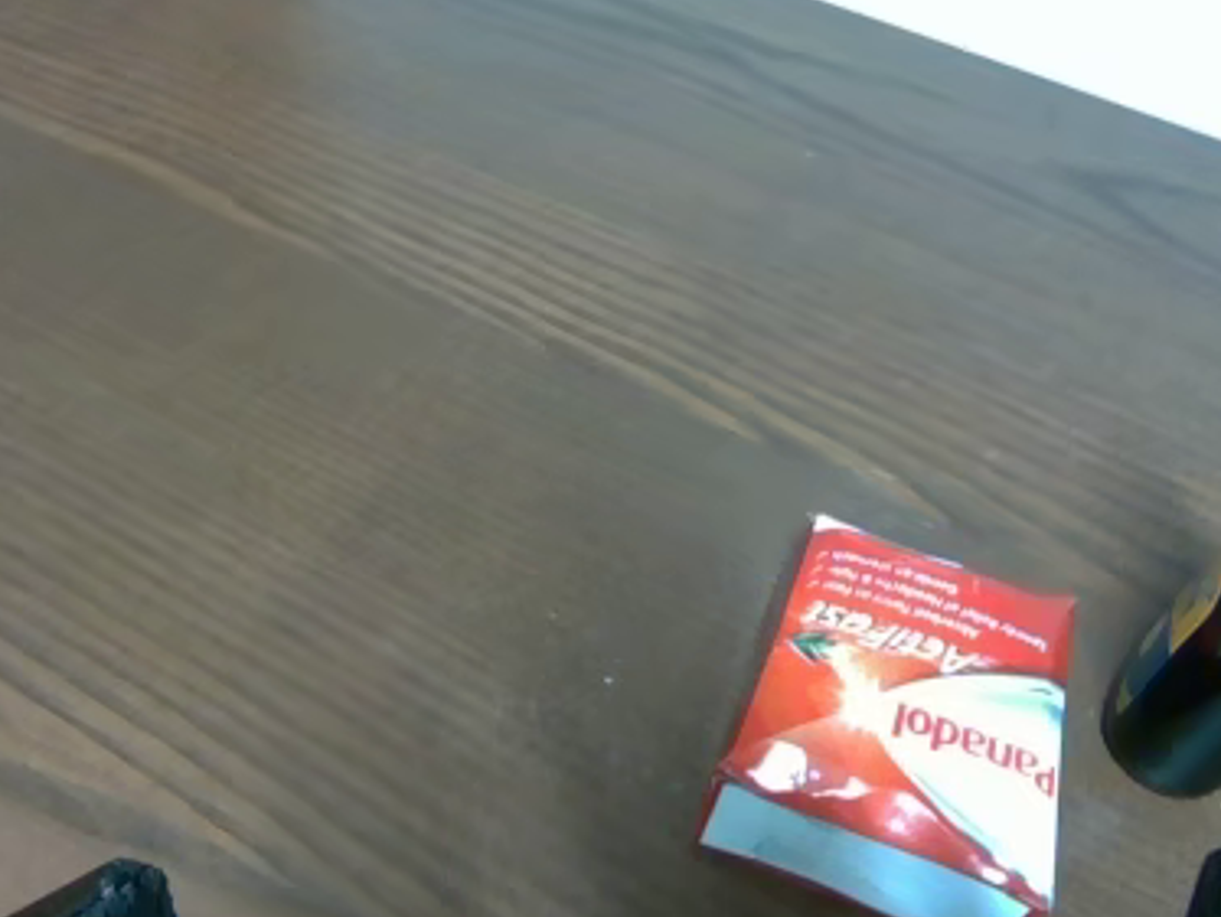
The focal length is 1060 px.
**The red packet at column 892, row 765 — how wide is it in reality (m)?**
To grasp the red packet at column 892, row 765, the gripper must open about 0.066 metres.

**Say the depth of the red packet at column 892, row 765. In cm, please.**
The camera is separated from the red packet at column 892, row 765 by 22.1 centimetres.

